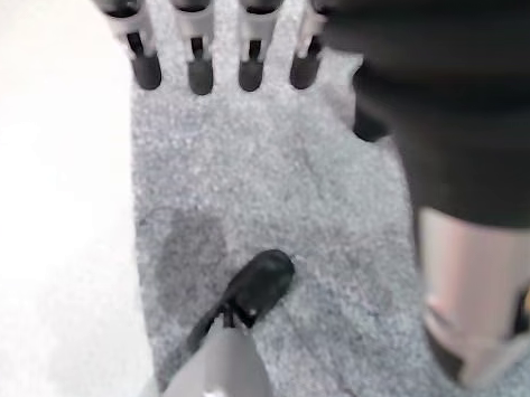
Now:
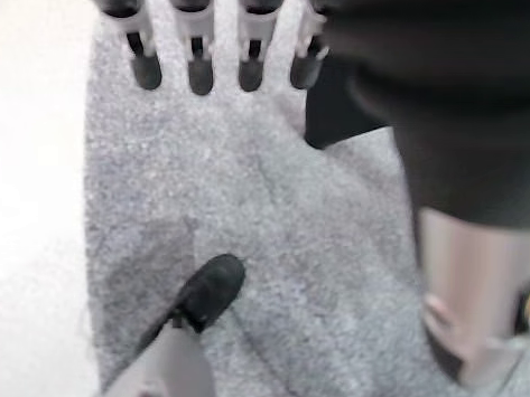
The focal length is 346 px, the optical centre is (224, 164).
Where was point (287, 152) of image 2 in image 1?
[335, 145]
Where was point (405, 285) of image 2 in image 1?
hidden
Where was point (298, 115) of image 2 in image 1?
[347, 106]
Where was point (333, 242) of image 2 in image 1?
[386, 238]
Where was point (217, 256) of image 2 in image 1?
[265, 251]
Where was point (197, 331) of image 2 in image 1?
[248, 326]
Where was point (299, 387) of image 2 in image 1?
[353, 385]
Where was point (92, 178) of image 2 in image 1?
[140, 173]
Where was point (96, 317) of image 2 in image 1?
[149, 308]
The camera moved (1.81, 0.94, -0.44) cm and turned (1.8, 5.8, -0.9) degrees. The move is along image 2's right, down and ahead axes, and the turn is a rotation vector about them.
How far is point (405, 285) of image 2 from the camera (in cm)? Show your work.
Match in image 1: hidden, so can't triangulate
Depth by eye ≈ 56.8 cm
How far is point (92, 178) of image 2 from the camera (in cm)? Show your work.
Match in image 1: (140, 173)
Lens distortion: small
Corrected for the turn = (140, 173) rotated by (-1.8, -5.8, 0.9) degrees = (101, 183)
Disparity in x = 101 − 92 = 9 px, too small to triangulate
Depth by eye ≈ 60.7 cm
